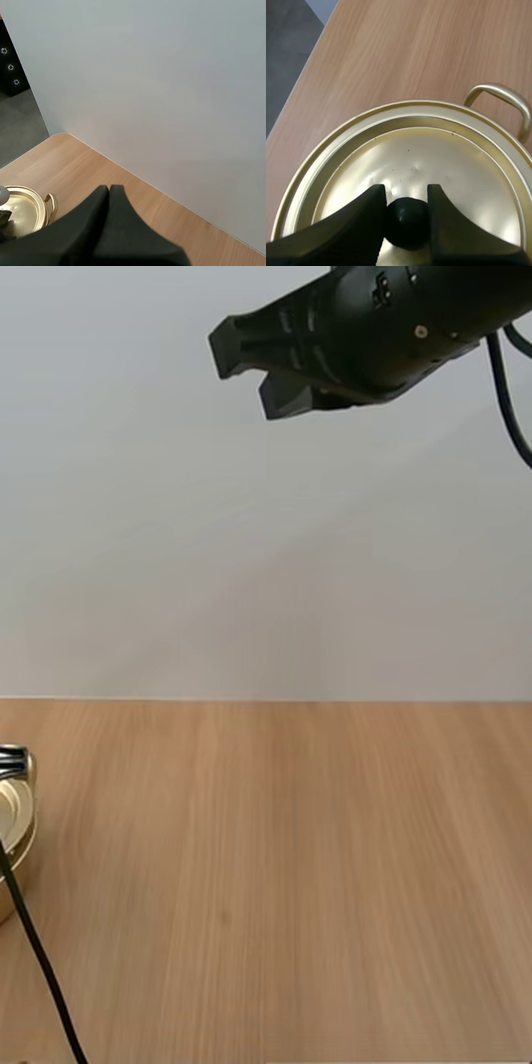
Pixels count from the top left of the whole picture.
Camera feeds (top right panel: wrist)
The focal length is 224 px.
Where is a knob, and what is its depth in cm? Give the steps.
Position in the image: (406, 222)
Endpoints: (407, 197), (407, 249)
Apparent span = 249 - 197 = 52 px
True span ≈ 2.6 cm
Distance = focal length * true span / apparent span = 224 * 2.6 / 52 = 11.2 cm
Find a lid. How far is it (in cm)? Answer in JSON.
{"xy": [432, 166], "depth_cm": 15.8}
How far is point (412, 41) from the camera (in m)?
0.29
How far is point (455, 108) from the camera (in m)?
0.16
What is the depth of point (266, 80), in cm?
132.5
